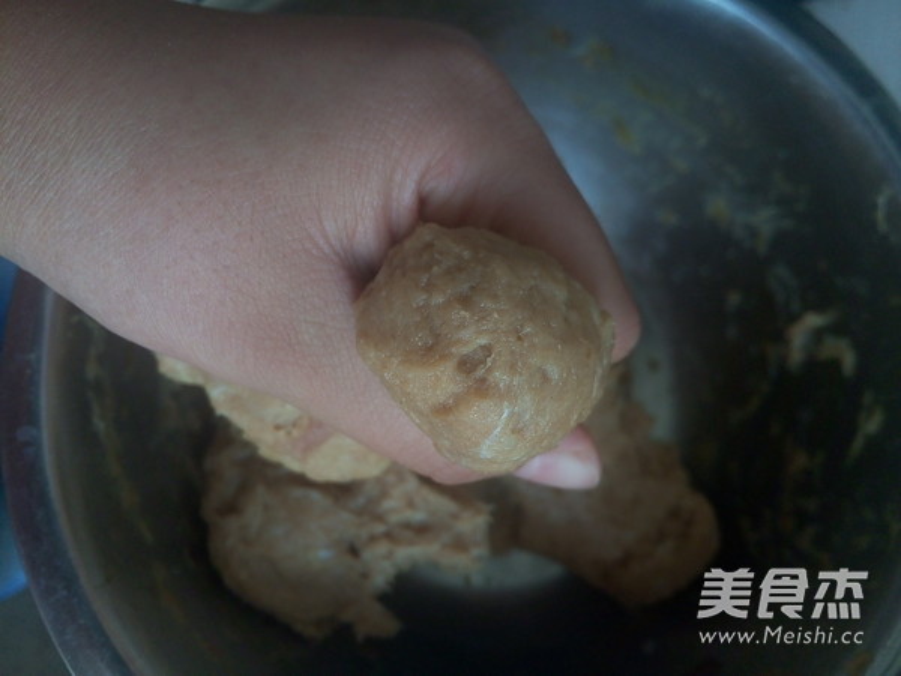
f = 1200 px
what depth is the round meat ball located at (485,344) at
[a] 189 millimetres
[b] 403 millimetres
a
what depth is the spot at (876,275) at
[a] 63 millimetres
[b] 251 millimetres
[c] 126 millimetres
b
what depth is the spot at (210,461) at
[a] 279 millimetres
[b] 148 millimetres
a
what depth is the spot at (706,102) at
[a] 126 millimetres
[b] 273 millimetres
b
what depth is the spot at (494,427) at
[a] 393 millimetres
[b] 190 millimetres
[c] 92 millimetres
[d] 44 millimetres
b
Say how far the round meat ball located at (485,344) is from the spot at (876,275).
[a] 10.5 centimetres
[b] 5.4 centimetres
a
